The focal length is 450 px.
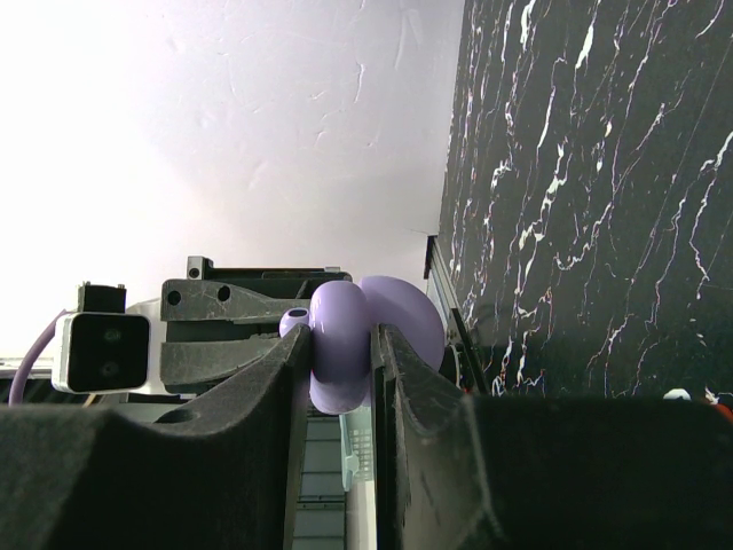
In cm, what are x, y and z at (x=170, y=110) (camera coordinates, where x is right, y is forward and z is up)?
(-31.0, 70.3, 26.5)

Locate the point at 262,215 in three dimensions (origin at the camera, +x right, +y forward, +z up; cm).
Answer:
(-18.7, 80.8, 11.3)

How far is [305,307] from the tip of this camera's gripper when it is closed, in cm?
4.3

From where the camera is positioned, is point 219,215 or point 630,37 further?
point 219,215

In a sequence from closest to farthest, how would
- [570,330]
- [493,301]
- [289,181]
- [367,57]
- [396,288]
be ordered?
[396,288] → [570,330] → [493,301] → [367,57] → [289,181]

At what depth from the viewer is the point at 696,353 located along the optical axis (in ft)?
0.664

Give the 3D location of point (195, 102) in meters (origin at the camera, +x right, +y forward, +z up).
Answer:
(-0.269, 0.699, 0.276)

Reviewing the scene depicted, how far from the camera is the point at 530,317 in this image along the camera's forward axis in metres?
0.390

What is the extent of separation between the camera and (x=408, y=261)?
0.869m

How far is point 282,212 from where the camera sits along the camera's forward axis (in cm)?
80.5

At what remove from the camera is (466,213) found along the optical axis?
60.9 cm

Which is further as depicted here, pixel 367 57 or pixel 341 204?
pixel 341 204

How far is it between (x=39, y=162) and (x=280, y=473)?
870mm

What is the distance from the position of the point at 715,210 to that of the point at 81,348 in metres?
0.309

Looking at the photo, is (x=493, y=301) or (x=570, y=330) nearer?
(x=570, y=330)

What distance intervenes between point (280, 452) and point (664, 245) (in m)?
0.222

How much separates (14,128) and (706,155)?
2.935 feet

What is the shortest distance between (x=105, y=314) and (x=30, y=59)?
643mm

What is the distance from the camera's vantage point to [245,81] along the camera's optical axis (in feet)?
2.250

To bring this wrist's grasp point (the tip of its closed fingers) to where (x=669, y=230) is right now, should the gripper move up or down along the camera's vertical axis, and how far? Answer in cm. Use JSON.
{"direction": "up", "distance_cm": 4.1}

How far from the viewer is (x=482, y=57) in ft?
1.745

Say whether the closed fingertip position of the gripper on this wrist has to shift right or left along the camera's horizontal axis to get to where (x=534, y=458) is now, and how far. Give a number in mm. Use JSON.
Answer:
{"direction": "right", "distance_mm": 20}

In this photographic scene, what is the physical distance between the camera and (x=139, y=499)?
3.8 cm

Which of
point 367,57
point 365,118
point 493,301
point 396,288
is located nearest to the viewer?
point 396,288

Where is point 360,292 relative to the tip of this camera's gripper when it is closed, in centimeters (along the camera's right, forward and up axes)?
(0.6, 0.3, 1.2)

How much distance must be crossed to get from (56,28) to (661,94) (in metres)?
0.769

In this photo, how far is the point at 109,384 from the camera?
237 mm
